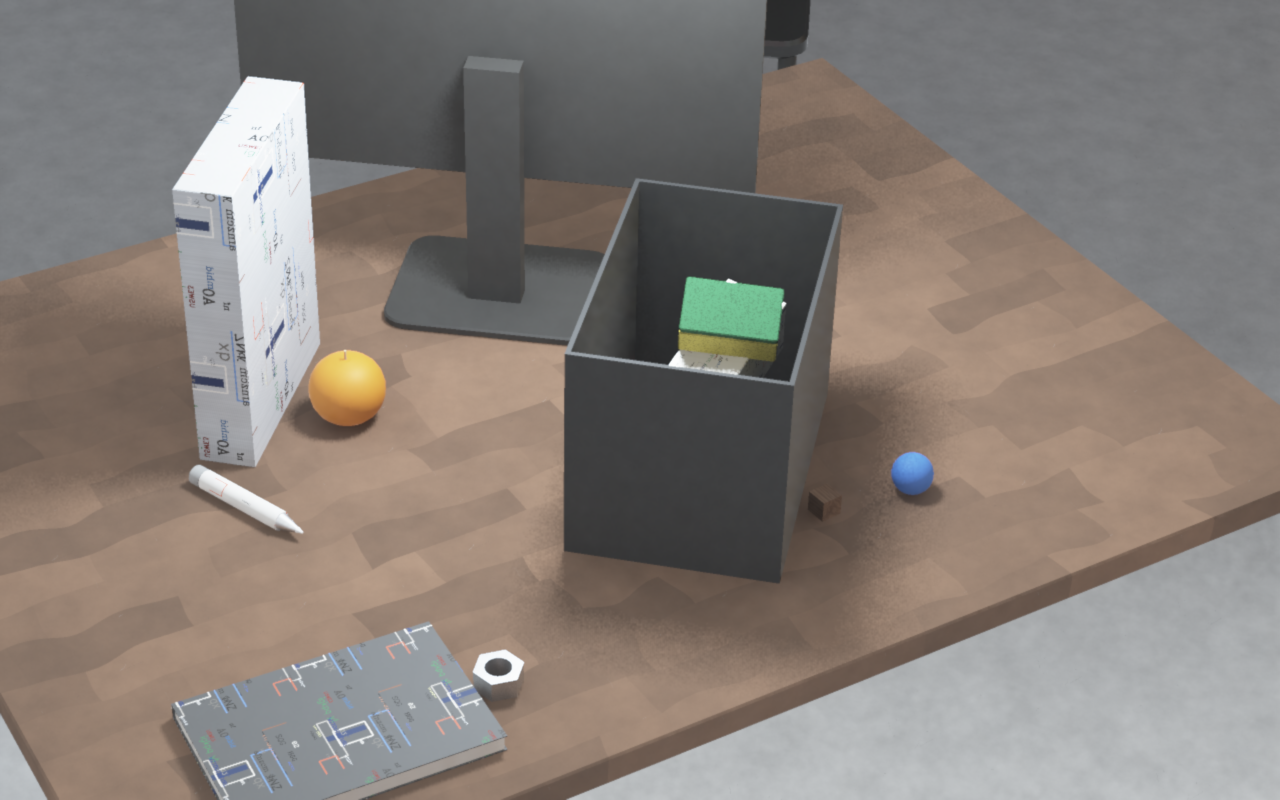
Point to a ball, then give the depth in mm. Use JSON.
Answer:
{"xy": [912, 473], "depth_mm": 2332}

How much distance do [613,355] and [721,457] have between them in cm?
23.7

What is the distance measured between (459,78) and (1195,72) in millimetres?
2567

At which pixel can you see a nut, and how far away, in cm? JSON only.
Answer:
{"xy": [498, 667], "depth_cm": 213.7}

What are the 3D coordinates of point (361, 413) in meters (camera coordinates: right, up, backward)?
(-0.267, -0.013, -2.394)

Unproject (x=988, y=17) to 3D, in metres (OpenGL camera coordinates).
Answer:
(0.679, 0.745, -4.867)

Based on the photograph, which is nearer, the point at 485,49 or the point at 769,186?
the point at 485,49

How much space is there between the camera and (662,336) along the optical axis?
2.483 m

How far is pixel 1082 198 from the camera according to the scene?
14.201 feet

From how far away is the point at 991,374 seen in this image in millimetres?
2519

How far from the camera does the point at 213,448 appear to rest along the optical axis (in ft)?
7.757

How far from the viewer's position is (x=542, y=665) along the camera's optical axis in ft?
7.067

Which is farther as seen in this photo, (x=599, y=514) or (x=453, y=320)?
(x=453, y=320)

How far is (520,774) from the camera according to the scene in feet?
6.715

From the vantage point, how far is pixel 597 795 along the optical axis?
3.139 m

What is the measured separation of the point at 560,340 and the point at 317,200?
0.387 metres

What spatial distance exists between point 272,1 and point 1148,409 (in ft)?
3.127

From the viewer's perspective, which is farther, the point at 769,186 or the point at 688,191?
the point at 769,186

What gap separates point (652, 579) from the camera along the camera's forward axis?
7.381ft
